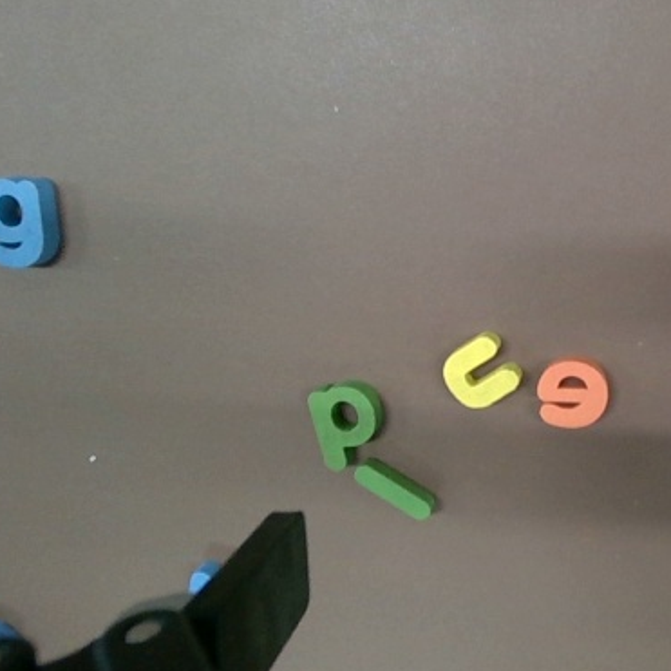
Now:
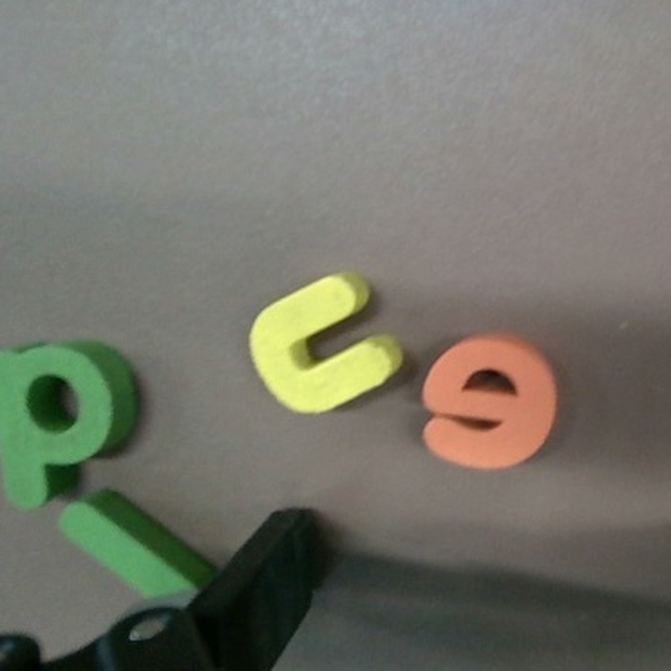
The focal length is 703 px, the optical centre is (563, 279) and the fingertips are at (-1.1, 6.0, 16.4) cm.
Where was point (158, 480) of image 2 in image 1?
[398, 451]
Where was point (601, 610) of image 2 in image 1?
[645, 498]
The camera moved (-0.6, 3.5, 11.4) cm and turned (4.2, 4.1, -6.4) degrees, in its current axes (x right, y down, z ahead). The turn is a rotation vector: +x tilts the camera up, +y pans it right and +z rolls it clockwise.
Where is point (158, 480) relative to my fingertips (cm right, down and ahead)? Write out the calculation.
Match in image 1: (398, 451)
Lens distortion: small
With the camera's turn undone = (398, 451) rotated by (-4.2, -4.1, 6.4) degrees = (318, 488)
Shift in x = 318 - 158 = 160 px
Pixels from centre = 318 - 563 = -245 px
Depth = (focal length · move right - pixels from centre · move ahead) / shift = (703 · (-0.6) - (-245) · 11.4) / 160 = (-421.8 - (-2793)) / 160 = 2371.2 / 160 = 14.8 cm
Right of the camera = (x - centre x) · depth / focal length = (158 - 563) · 14.8 / 703 = -8.5 cm
Down from the camera = (y - centre y) · depth / focal length = (480 - 279) · 14.8 / 703 = 4.2 cm
Offset = (right, down, depth) - fingertips = (-8.5, 4.2, 14.8) - (-1.1, 6.0, 16.4) = (-7.4, -1.8, -1.6) cm
Between the fingers? no
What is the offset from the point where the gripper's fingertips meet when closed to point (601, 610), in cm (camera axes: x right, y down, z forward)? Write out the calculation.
Match in image 1: (645, 498)
Lens distortion: small
With the camera's turn undone = (645, 498) rotated by (-4.2, -4.1, 6.4) degrees = (568, 560)
Shift in y = 560 - 610 = -50 px
Pixels from centre = 560 - 279 = 281 px
Depth = (focal length · move down - pixels from centre · move ahead) / shift = (703 · 3.5 - 281 · 11.4) / (-50) = (2460.5 - 3203.4) / (-50) = -742.9 / (-50) = 14.9 cm
Right of the camera = (x - centre x) · depth / focal length = (601 - 563) · 14.9 / 703 = 0.8 cm
Down from the camera = (y - centre y) · depth / focal length = (610 - 279) · 14.9 / 703 = 7.0 cm
Offset = (right, down, depth) - fingertips = (0.8, 7.0, 14.9) - (-1.1, 6.0, 16.4) = (1.9, 1.0, -1.5) cm
Between the fingers? yes
